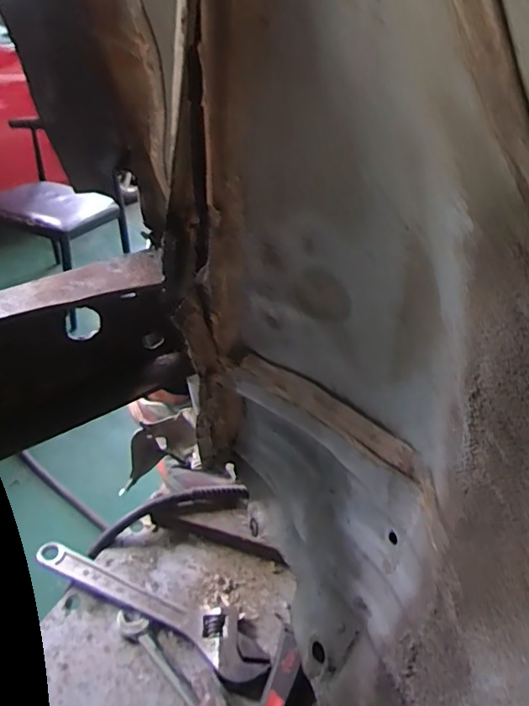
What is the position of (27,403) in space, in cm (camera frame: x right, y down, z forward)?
(-18.7, 3.9, 41.2)

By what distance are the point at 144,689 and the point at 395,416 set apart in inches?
23.20

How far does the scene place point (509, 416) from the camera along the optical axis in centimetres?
17.7

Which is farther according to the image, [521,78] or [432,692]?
[432,692]

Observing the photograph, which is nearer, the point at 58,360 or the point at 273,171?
the point at 273,171

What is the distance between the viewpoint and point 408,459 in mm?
298

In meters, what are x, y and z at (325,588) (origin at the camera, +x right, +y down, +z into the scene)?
(0.044, 0.172, 0.381)

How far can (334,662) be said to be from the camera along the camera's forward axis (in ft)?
1.183

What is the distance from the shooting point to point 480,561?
0.696ft

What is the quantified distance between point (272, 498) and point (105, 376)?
0.598ft

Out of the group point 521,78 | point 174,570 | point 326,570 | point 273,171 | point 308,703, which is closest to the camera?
point 521,78

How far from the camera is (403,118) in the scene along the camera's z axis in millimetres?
172

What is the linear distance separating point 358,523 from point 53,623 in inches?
23.16

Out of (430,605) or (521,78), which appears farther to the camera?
(430,605)

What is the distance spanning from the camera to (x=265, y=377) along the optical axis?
0.357 m

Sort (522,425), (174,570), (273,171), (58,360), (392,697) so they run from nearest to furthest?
(522,425)
(273,171)
(392,697)
(58,360)
(174,570)

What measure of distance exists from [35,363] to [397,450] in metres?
0.286

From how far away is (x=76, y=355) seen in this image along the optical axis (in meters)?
0.424

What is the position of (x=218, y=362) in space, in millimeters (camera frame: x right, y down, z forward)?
(-32, 7, 367)

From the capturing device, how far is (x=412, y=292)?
0.774 feet

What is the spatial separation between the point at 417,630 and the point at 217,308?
0.721 ft

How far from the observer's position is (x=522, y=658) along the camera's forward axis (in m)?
0.190

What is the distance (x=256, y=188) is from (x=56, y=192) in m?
2.301
